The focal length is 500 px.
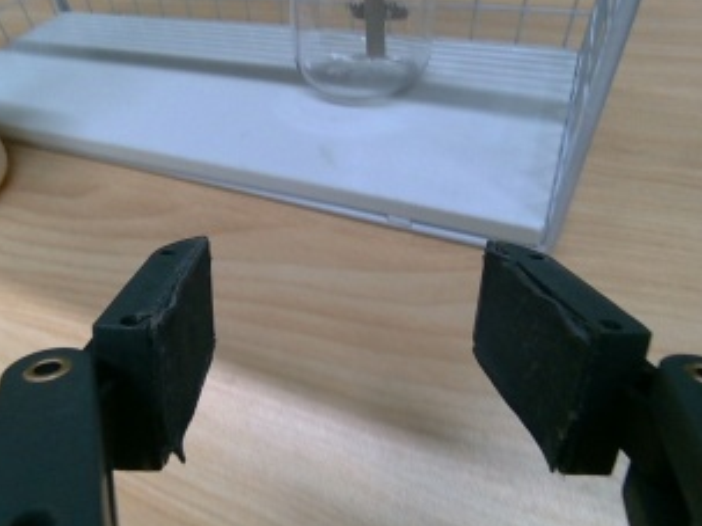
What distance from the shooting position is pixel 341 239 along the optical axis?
0.712 feet

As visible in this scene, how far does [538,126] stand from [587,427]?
0.605 ft

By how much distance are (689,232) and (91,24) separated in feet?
1.312

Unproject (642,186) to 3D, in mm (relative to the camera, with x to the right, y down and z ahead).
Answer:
(127, -34, 233)

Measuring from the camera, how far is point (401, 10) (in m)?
0.224

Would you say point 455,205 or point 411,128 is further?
point 411,128

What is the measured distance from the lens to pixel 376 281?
0.201 metres

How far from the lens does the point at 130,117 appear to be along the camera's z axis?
0.871 ft

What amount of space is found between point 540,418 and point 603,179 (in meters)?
0.181

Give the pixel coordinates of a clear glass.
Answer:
[362, 40]

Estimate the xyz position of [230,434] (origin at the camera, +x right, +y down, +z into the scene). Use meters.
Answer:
(-0.039, 0.056, 0.160)

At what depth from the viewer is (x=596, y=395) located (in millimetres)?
79

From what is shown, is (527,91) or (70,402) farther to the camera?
(527,91)

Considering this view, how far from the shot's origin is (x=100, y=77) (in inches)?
11.85

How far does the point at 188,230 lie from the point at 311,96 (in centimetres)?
9.9

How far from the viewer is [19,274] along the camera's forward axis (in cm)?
21.2

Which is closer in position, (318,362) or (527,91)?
(318,362)

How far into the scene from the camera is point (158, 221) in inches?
9.08
